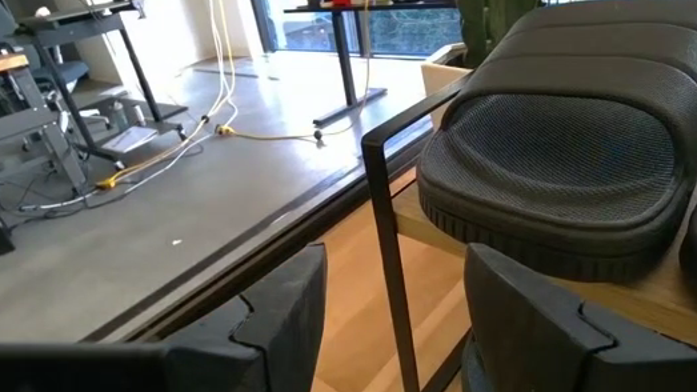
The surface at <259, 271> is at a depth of 14.9 inches.
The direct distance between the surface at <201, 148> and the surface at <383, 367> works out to 118.8 inches.
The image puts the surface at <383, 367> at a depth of 11.1 inches.
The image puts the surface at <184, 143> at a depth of 124.4 inches.
